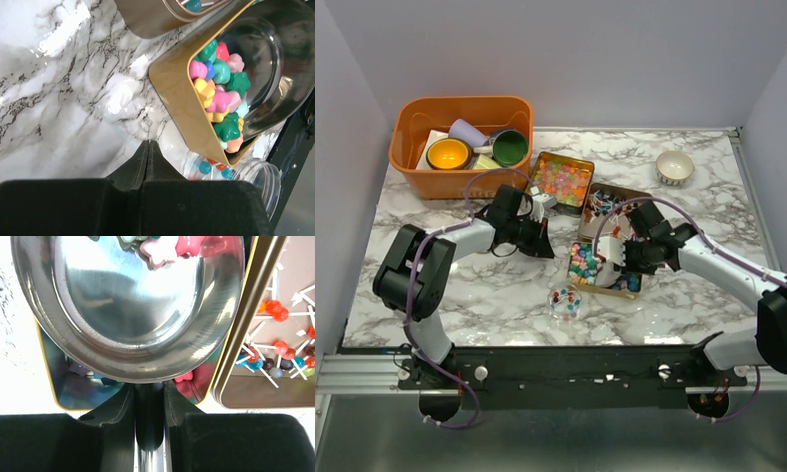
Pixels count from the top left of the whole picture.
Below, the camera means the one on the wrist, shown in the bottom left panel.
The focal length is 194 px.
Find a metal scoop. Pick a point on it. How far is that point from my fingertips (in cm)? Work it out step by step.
Where the fingertips would meet: at (150, 380), depth ~ 14.9 cm
Metal scoop: at (133, 305), depth ~ 11.7 cm
Ahead = object depth - fingertip depth = 11.7 - 14.9 = -3.2 cm
Right of the fingertips ~ -0.9 cm
Down from the fingertips ~ -5.0 cm
Total distance = sqrt(ahead**2 + right**2 + down**2) = sqrt((-3.2)**2 + (-0.9)**2 + (-5.0)**2) = 6.0 cm
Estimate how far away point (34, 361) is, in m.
0.175
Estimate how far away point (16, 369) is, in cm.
17.5
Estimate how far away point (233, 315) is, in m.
0.114
